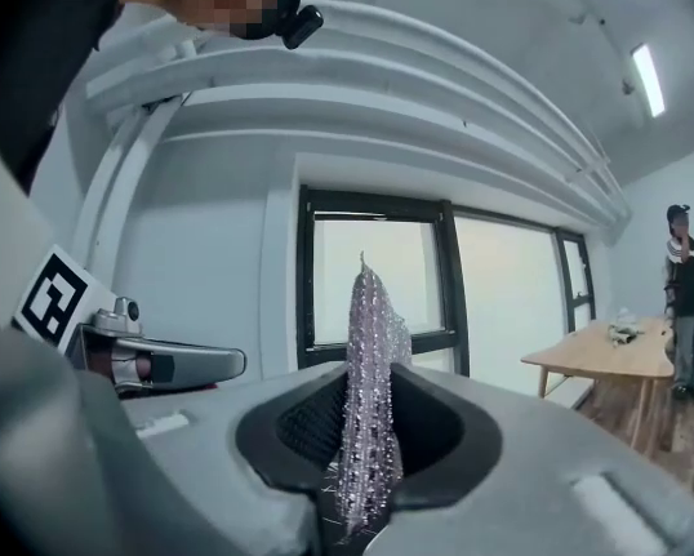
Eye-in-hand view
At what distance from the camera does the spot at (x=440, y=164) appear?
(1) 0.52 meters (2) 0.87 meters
2

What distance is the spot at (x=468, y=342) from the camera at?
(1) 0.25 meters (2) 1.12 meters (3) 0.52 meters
2

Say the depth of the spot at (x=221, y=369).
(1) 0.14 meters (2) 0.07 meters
1

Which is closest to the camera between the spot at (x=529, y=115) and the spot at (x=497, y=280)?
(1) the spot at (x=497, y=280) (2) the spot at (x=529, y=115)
2

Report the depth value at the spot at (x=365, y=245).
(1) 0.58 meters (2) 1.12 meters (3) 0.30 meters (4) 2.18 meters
2

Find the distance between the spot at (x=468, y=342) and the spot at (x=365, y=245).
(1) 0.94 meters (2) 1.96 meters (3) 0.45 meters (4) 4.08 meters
1

